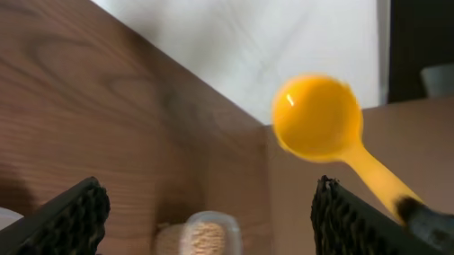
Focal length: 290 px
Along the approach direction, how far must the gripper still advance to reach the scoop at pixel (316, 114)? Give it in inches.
Roughly 5.2 inches.
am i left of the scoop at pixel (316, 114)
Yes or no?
Yes.
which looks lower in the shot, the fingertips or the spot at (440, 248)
The spot at (440, 248).
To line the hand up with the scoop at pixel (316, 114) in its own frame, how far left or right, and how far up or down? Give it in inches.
Right: 3.3 inches, then down: 1.8 inches.
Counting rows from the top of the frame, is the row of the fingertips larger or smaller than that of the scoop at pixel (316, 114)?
Larger.
